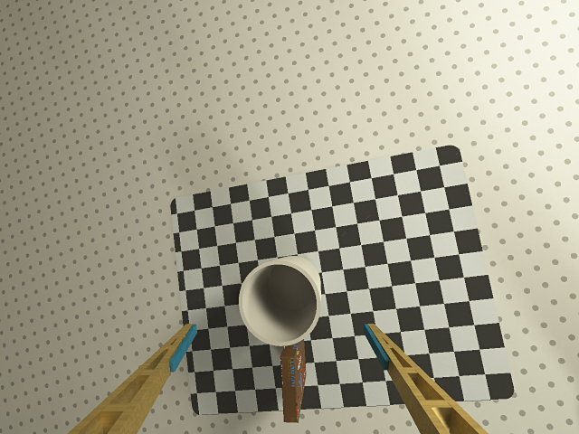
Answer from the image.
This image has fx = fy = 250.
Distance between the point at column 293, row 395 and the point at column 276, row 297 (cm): 9.0
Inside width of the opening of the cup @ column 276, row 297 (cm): 5.8
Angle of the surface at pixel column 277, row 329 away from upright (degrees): 2
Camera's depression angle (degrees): 80
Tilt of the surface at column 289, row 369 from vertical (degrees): 89
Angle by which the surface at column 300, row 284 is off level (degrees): 0
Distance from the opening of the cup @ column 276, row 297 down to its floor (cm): 7.3
